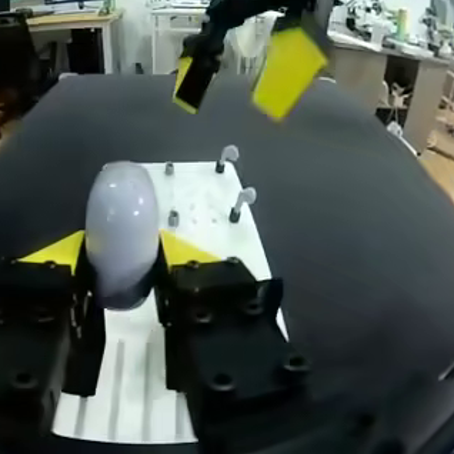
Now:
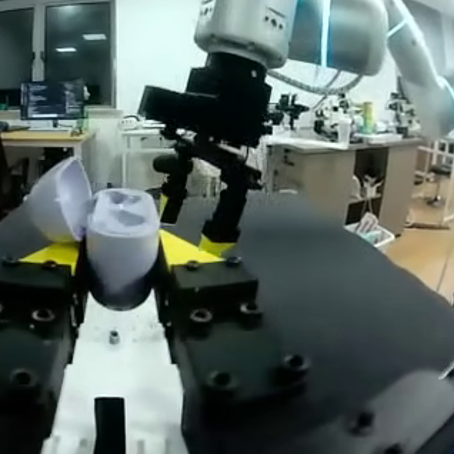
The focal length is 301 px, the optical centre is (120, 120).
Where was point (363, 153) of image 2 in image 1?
[394, 60]
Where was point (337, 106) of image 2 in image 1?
[370, 7]
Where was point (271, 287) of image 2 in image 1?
[320, 172]
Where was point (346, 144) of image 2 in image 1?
[378, 47]
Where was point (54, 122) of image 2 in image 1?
[80, 3]
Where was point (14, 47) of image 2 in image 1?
out of view
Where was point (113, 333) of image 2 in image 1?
[171, 211]
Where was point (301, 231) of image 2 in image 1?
[343, 121]
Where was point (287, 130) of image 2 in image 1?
hidden
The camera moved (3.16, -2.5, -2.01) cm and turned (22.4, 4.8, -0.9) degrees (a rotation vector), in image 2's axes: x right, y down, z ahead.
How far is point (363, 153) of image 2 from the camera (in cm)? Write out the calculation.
Match in image 1: (394, 60)
Lens distortion: too large to triangulate
Depth by eye ~ 148.9 cm
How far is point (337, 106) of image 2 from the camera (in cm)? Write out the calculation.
Match in image 1: (370, 7)
Lens distortion: too large to triangulate
Depth by eye ~ 208.7 cm
